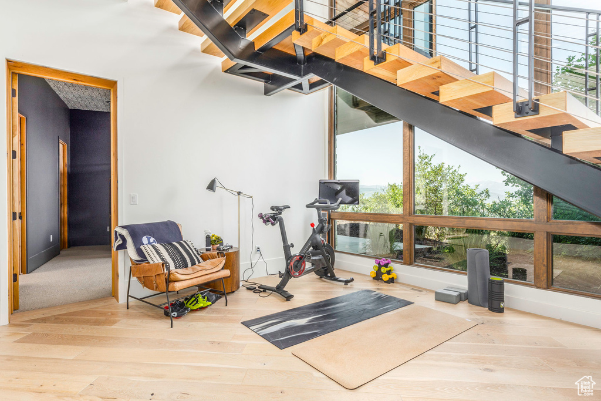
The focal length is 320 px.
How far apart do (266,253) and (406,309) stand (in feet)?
6.84

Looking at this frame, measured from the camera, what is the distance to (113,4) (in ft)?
10.8

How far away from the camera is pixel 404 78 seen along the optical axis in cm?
225

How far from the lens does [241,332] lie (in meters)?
2.59

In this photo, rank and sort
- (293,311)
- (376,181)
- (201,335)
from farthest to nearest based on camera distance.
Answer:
(376,181) → (293,311) → (201,335)

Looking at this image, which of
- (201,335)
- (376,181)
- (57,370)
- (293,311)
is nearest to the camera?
(57,370)

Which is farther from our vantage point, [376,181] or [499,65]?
[376,181]

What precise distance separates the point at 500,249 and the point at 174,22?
4431 millimetres

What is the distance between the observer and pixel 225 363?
2.12m

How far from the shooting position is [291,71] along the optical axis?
3.54 metres

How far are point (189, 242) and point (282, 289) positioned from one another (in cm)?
115

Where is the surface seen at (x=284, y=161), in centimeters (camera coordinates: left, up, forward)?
(23, 58, 467)

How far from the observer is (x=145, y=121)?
347cm

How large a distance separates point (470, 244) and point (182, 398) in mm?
3184

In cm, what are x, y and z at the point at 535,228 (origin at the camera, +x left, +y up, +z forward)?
(-226, -27, 303)

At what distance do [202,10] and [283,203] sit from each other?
2.62m

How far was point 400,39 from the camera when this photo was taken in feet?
12.7

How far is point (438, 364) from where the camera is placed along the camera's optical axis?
210cm

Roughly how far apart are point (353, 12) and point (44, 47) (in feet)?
12.1

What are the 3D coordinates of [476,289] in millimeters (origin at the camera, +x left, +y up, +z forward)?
(-1776, -899, 3176)

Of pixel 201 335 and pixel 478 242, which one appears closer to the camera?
pixel 201 335

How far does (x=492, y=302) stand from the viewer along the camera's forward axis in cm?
302

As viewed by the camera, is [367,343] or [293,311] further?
[293,311]
